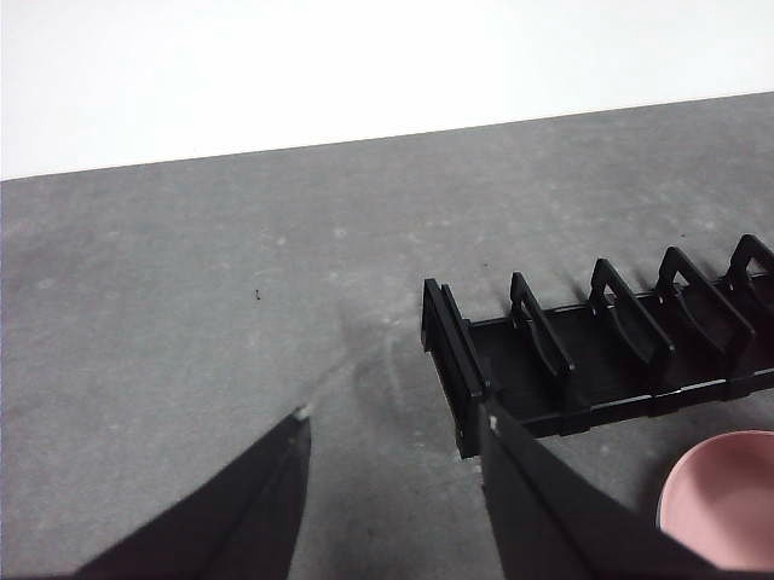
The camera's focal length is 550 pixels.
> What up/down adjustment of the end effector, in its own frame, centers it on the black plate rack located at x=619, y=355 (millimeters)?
Shift 145 millimeters down.
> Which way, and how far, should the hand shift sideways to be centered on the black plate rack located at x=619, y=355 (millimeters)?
Should be 189 millimeters to the right.
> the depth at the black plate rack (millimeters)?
About 468 millimeters from the camera.
